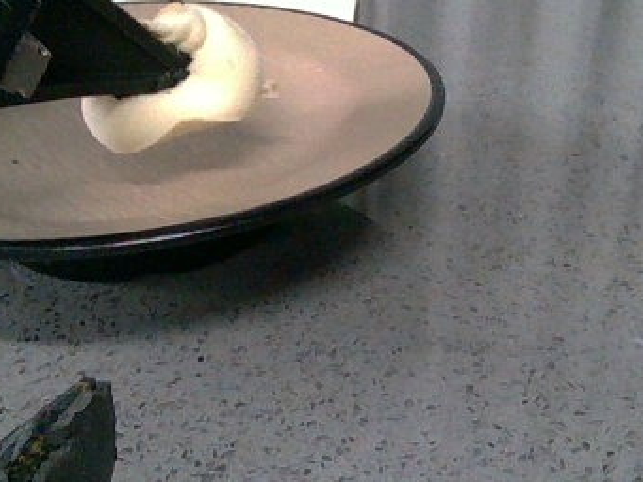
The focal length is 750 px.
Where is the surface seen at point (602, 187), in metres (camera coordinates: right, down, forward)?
(0.116, -0.022, 0.307)

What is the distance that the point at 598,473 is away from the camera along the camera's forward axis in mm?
177

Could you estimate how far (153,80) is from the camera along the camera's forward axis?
0.811ft

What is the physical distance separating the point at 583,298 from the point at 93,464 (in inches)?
7.25

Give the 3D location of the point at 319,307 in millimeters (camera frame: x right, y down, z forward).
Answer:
(0, 21, 235)

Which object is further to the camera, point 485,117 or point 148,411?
point 485,117

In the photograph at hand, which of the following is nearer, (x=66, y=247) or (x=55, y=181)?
(x=66, y=247)

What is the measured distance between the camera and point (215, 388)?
0.669ft

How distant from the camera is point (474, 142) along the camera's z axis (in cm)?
34.8

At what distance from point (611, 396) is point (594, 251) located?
7.7cm

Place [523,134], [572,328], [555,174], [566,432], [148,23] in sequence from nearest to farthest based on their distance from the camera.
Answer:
1. [566,432]
2. [572,328]
3. [148,23]
4. [555,174]
5. [523,134]

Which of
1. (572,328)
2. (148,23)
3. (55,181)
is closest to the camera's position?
(572,328)

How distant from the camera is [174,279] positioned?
0.816 feet

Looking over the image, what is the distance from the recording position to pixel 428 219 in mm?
285

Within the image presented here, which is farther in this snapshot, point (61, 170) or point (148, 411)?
point (61, 170)

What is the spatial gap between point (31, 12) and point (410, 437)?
0.439 feet

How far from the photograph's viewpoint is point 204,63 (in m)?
0.254

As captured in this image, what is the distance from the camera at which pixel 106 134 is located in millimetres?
255

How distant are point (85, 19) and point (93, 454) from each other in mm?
161

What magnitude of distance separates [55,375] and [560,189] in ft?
0.679

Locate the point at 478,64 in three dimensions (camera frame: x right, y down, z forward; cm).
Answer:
(9.4, -10.6, 44.6)

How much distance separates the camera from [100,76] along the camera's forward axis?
9.23 inches

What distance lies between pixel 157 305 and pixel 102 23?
0.286 ft
